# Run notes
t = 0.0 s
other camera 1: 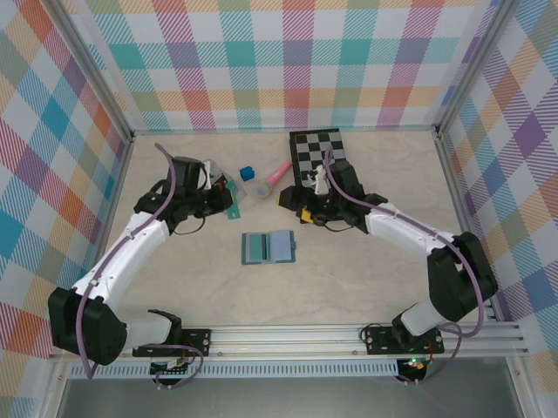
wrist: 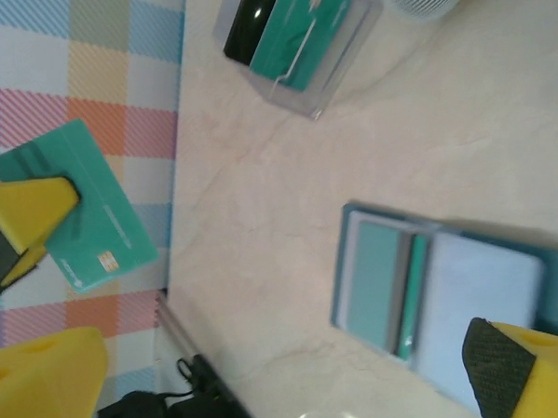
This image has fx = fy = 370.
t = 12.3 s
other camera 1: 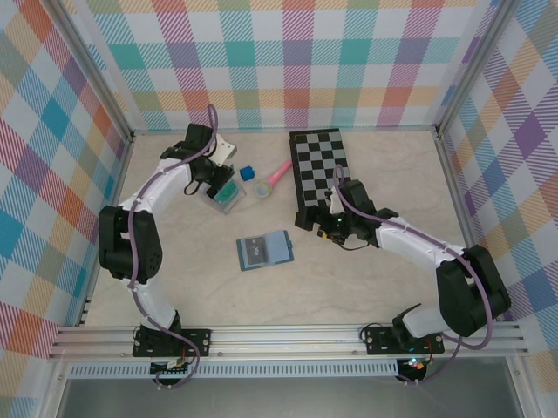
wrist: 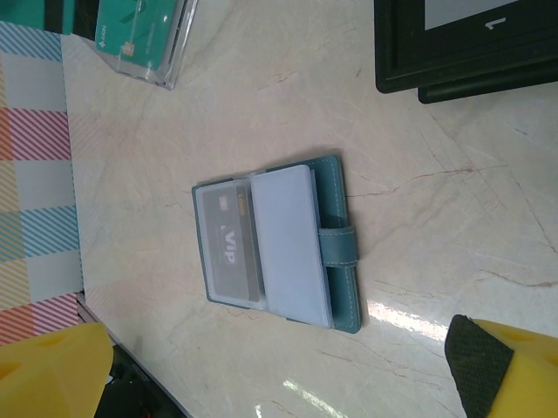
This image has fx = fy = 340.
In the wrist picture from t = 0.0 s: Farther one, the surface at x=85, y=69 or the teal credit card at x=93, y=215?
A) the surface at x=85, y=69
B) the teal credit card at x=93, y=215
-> A
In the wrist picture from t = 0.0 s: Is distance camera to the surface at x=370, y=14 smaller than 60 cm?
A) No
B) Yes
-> B
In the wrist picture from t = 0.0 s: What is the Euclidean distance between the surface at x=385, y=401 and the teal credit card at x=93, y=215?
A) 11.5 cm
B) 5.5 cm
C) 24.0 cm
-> C
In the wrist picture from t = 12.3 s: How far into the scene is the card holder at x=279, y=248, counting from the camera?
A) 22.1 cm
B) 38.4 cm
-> A
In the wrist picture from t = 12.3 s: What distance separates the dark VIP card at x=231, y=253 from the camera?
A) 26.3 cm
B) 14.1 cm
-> A
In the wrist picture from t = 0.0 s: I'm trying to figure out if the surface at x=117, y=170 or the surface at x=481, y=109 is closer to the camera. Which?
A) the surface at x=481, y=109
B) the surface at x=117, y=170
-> A
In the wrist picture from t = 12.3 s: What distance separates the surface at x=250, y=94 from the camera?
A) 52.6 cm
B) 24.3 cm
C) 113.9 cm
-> B
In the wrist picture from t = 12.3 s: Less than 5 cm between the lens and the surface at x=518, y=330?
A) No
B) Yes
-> A
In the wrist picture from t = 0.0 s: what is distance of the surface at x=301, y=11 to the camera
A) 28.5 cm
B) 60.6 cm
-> A
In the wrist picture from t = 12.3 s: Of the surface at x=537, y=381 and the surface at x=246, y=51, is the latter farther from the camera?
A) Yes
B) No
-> A
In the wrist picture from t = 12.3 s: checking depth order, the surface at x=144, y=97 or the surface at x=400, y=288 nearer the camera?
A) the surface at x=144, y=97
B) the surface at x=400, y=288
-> B
